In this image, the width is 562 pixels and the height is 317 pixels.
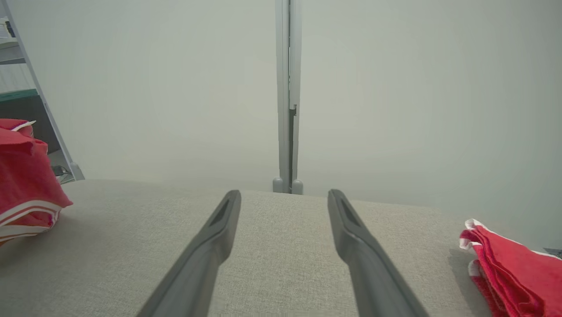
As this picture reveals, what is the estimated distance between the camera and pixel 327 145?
2.363ft

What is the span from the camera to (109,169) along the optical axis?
0.965m

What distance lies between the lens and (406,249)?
0.308 m

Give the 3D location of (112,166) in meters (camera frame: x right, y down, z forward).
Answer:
(-0.754, 0.036, 0.955)

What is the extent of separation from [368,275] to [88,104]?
1.140m

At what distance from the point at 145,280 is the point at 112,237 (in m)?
0.125

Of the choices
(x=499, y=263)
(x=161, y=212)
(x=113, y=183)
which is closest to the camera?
(x=499, y=263)

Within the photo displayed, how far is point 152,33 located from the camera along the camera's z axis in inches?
27.48

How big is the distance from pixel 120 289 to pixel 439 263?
41.8cm

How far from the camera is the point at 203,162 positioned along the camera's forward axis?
84.9 cm

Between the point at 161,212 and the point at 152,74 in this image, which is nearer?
the point at 161,212

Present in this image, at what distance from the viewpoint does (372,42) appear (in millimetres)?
586

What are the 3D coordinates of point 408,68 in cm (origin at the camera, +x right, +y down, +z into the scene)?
(33.7, -23.6, 58.8)

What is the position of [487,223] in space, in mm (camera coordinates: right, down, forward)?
(375, 117, 373)

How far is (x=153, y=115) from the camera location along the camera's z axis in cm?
81.0

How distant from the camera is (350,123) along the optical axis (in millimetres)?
676

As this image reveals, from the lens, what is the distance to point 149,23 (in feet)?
2.257

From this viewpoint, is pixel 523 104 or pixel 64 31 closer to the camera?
pixel 523 104

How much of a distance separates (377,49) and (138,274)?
69.6cm

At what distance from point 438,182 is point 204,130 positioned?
80.7 cm

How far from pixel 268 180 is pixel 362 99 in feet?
1.384

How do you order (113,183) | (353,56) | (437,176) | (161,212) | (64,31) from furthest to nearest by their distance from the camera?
1. (64,31)
2. (437,176)
3. (353,56)
4. (113,183)
5. (161,212)
